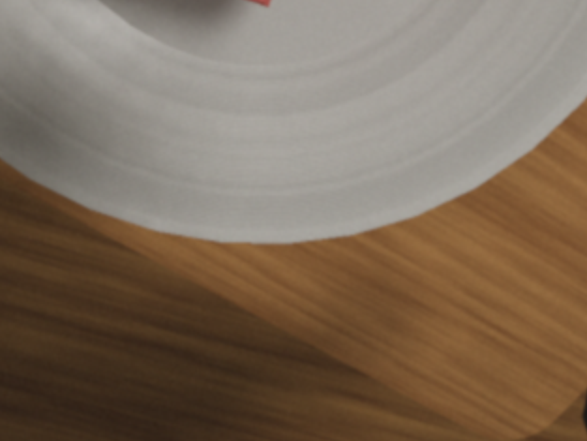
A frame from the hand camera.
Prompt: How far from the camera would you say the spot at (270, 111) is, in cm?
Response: 20.1 cm

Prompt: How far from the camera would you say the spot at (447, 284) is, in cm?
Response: 23.2 cm

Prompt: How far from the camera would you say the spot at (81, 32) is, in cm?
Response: 19.6 cm

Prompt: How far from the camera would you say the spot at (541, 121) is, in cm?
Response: 18.5 cm

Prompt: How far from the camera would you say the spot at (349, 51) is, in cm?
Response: 19.7 cm

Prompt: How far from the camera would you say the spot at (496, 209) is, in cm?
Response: 22.0 cm

